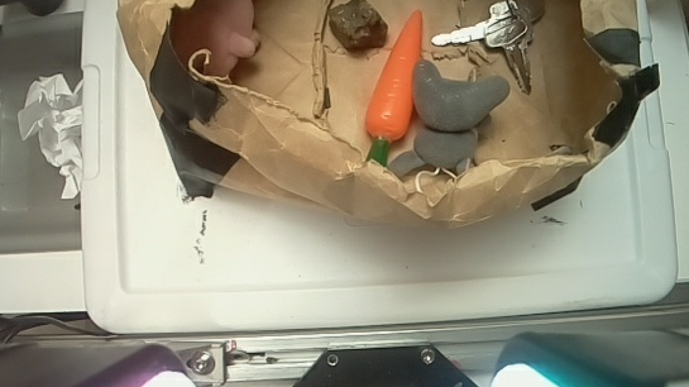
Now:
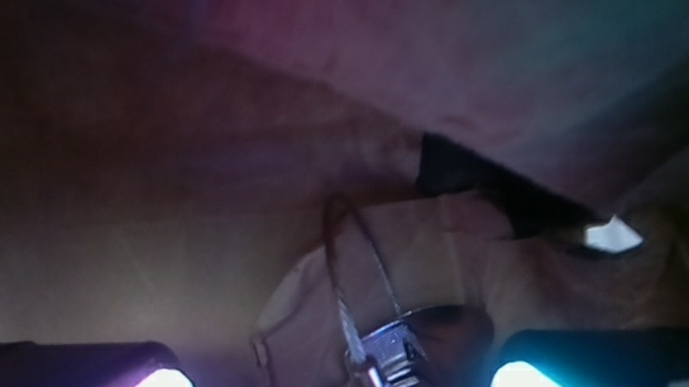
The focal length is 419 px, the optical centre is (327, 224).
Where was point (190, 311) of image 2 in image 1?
out of view
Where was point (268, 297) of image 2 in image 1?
out of view
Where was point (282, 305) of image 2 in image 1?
out of view
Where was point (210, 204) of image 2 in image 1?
out of view
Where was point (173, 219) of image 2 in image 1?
out of view
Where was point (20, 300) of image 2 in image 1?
out of view
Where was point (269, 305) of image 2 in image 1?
out of view
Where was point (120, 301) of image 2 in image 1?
out of view
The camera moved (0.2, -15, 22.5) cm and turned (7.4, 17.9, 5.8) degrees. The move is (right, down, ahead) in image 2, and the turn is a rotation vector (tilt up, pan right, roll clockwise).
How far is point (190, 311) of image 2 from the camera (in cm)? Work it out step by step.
Same point in image 1: out of view, so can't triangulate
Estimated depth: about 9.6 cm
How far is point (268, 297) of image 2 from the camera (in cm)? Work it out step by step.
Same point in image 1: out of view, so can't triangulate
Estimated depth: about 10.1 cm
